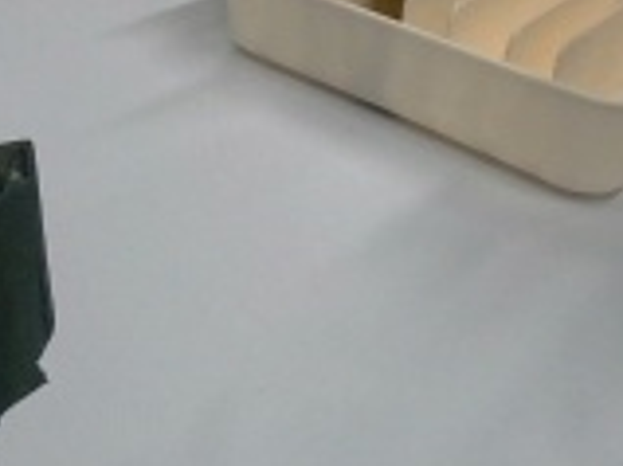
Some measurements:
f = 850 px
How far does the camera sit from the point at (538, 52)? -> Approximately 35.2 cm.
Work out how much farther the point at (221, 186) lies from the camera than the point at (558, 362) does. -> 6.7 cm behind.
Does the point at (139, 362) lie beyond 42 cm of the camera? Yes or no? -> No.
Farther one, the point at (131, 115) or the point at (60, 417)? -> It's the point at (131, 115).
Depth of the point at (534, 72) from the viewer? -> The point at (534, 72) sits about 35.4 cm away.
